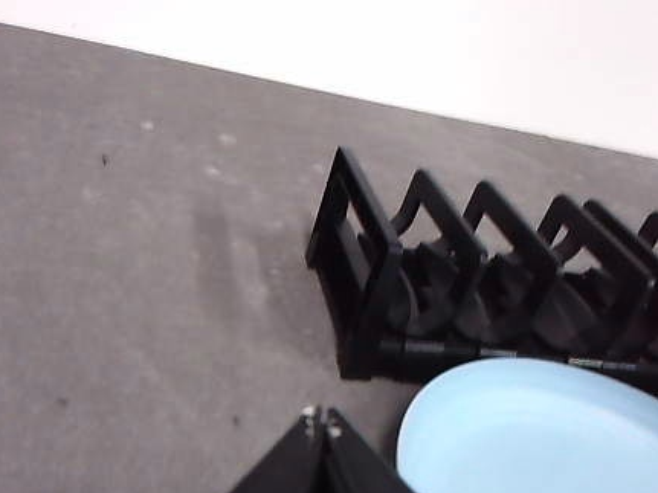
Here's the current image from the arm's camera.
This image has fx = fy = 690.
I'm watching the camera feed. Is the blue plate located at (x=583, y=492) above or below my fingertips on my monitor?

Below

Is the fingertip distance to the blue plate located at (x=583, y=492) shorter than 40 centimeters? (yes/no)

Yes

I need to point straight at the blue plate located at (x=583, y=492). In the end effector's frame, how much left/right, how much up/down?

Right 12.5 centimeters; down 13.4 centimeters

